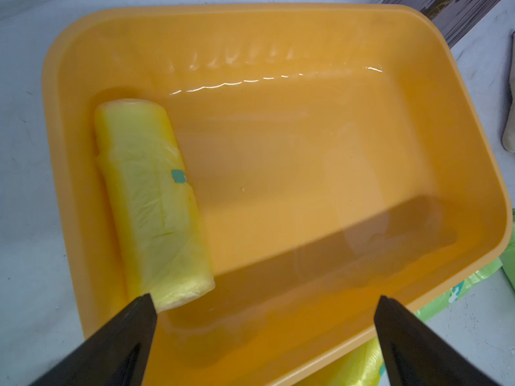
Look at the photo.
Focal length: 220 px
Q: The yellow roll @ (x=150, y=191) — how long is it, in centimeters? Number only.
A: 13.8
Q: distance camera the yellow roll @ (x=150, y=191)
Measure in centimeters. Number only.
A: 14.9
